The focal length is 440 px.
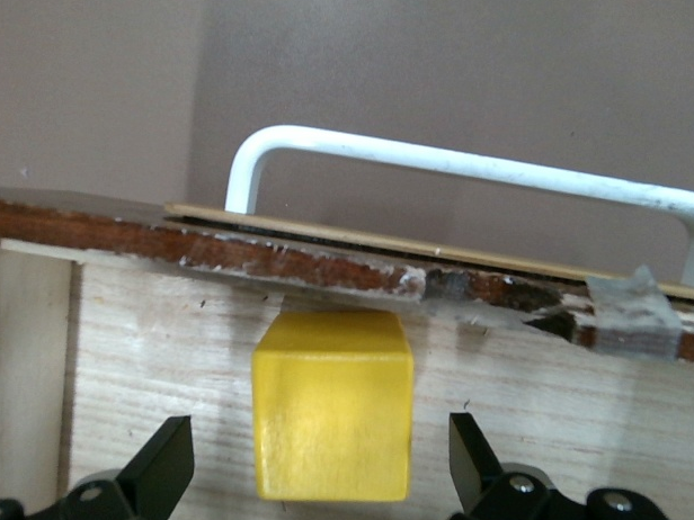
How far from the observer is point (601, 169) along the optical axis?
0.268 meters

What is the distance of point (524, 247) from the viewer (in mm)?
280

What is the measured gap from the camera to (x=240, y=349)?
17.9 centimetres

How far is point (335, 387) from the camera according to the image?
126mm

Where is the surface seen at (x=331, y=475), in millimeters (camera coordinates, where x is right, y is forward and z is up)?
(-5, 130, -65)

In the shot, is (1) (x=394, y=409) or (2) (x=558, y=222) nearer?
(1) (x=394, y=409)

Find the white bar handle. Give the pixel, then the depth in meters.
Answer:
(471, 164), 0.135 meters

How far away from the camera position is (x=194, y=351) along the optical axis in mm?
179

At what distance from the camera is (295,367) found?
126 millimetres

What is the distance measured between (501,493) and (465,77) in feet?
0.763

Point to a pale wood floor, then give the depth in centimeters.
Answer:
(551, 420), 18.0 centimeters

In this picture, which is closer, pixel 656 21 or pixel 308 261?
pixel 308 261

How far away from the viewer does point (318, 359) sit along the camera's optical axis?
0.126 meters

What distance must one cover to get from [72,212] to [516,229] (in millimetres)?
246

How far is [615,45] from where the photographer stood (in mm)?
254

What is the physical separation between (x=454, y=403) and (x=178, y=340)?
0.384ft

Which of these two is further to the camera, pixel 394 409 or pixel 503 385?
pixel 503 385

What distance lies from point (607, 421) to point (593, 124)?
17.7cm

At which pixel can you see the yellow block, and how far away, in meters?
[332,404], 0.127 meters

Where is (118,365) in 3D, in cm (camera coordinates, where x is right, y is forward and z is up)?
(-9.5, 18.0, -4.4)
